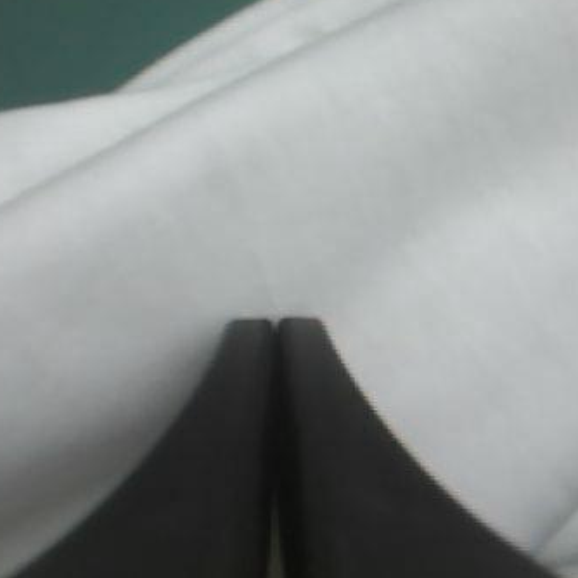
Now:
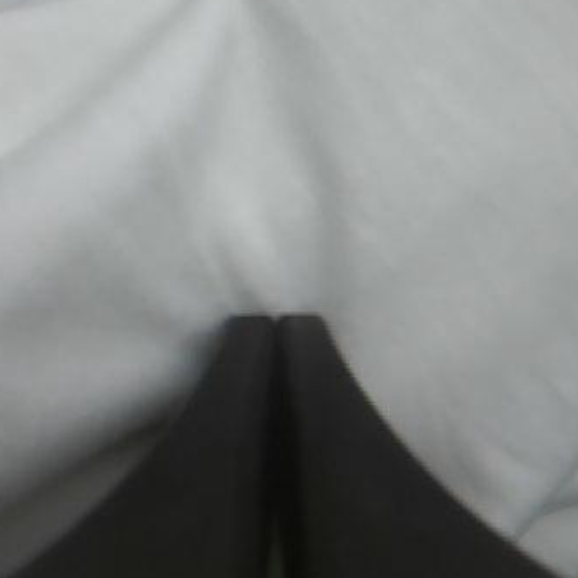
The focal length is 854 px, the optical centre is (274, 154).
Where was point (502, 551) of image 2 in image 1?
on the gripper
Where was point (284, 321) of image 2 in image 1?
on the gripper
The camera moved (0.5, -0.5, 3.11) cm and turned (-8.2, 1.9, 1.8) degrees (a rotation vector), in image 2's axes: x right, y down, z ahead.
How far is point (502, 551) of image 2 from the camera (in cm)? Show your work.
Match in image 1: it moves with the camera, so can't triangulate
Estimated depth ~ 6.6 cm
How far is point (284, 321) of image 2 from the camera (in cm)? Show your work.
Match in image 1: it moves with the camera, so can't triangulate
Estimated depth ~ 11.5 cm
